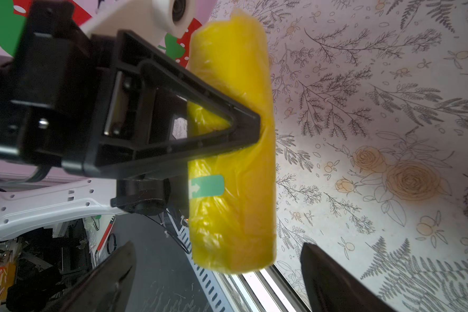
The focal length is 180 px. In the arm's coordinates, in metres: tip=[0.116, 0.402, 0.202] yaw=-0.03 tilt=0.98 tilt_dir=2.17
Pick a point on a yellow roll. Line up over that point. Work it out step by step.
Yellow roll: at (232, 218)
Spot straight below the gripper: (218, 256)
Error right in the image ≈ 0.008 m
Error up in the image ≈ 0.018 m
Image right, in the arm's axes = (cos(yaw), sin(yaw)) = (cos(-0.03), sin(-0.03)) = (1.000, -0.030)
Image up, in the arm's axes = (-sin(yaw), cos(yaw)) = (0.030, 1.000)
Move = error right · image right + error up · image up = 0.008 · (1.000, -0.030) + 0.018 · (0.030, 1.000) = (0.009, 0.018) m
Goal = tip + move = (0.116, 0.402) + (0.009, 0.018) = (0.125, 0.420) m
Length of the move = √(0.009² + 0.018²) = 0.02012 m
Lined up before moving (within 0.02 m)? 0.02012 ≥ 0.02, so no
